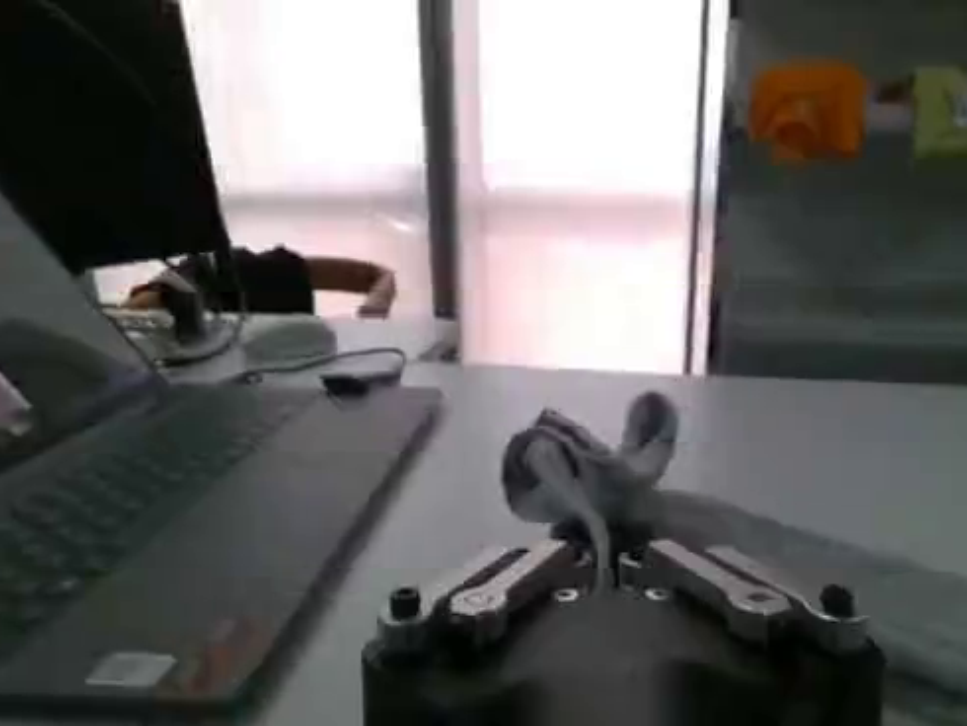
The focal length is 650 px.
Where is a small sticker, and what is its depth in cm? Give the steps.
Pixel: (137, 669)
Opposite edges: (93, 669), (170, 669)
Size in pixels = 170 - 93 = 77 px
True size ~ 2.9 cm
Depth = focal length * true size / size in pixels = 650 * 2.9 / 77 = 24.5 cm
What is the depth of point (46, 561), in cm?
31.7
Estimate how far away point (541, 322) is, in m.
1.833
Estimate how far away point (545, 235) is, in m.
1.764
